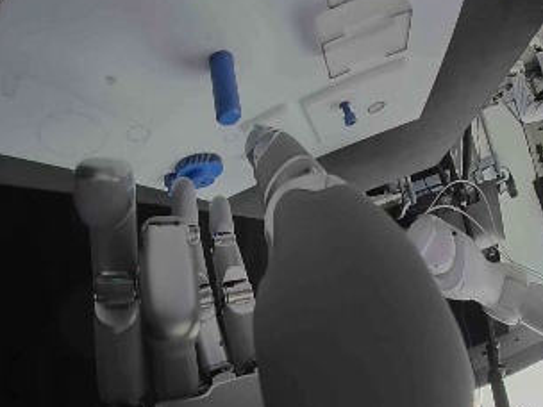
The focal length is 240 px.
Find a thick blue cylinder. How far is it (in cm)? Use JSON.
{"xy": [222, 72], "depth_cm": 13.5}
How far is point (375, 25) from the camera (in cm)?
13.2
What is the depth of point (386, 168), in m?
0.58
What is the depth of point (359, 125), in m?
0.30
